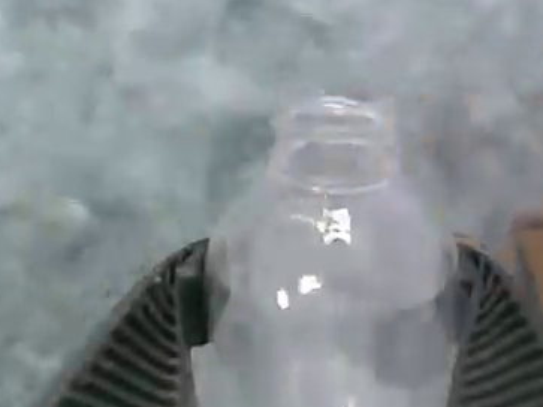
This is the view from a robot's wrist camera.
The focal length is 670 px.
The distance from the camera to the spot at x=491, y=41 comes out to 225 mm.
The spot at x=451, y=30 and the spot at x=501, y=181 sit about 55 mm from each other.
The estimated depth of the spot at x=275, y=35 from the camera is 219 mm.
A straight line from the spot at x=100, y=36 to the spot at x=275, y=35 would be 54 mm long.
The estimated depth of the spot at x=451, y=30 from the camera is 224 mm.
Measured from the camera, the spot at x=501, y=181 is 217 mm away.
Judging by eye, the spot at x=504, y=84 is 222 mm from the camera.
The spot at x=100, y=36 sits 217 mm from the camera.
